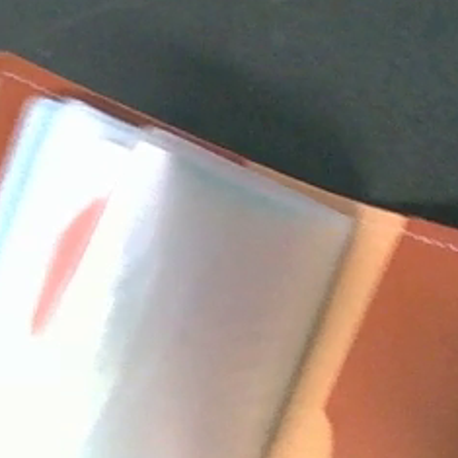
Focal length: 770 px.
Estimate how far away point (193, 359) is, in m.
0.137
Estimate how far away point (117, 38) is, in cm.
19.5
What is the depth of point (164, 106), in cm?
18.8
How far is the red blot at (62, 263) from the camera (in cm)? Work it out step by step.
Real span ≈ 2.5 cm
Opposite edges: (31, 326), (96, 197)
Apparent span = √((96 − 31)² + (326 − 197)²) = 144 px
Distance from the camera = focal length × real span / apparent span = 770 × 2.5 / 144 = 13.4 cm
